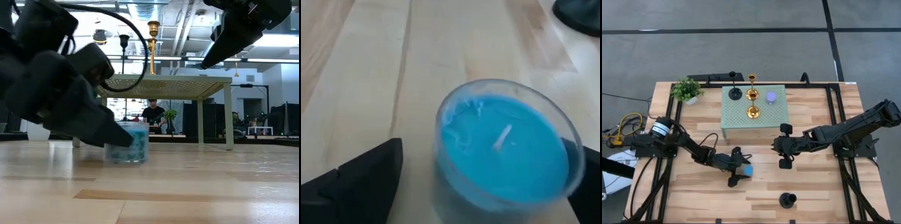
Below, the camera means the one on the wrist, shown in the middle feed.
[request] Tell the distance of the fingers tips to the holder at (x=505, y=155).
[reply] 0.028 m
